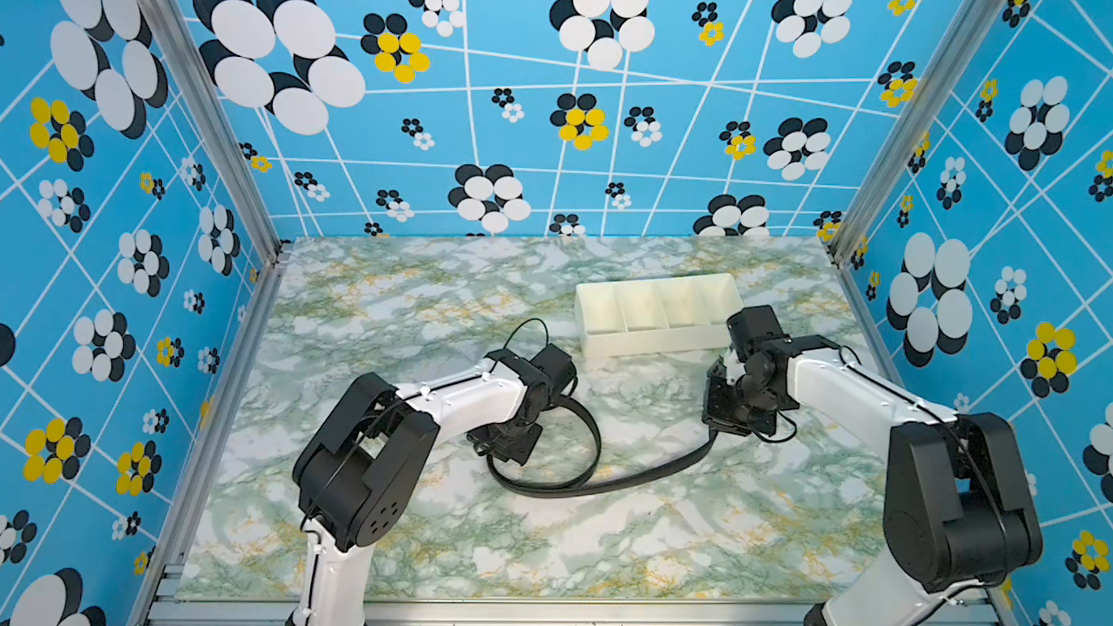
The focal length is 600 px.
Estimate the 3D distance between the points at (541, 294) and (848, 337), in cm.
56.7
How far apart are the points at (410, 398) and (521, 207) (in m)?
0.708
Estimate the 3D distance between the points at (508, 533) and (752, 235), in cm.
78.3
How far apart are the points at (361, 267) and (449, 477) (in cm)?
48.4
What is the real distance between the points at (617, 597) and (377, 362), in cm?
54.2
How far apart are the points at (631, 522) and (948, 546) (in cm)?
46.6
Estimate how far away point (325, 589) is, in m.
0.580
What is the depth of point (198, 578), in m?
0.830
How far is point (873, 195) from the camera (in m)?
1.131
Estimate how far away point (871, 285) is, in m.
1.176
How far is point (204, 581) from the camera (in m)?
0.826
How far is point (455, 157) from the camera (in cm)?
111.3
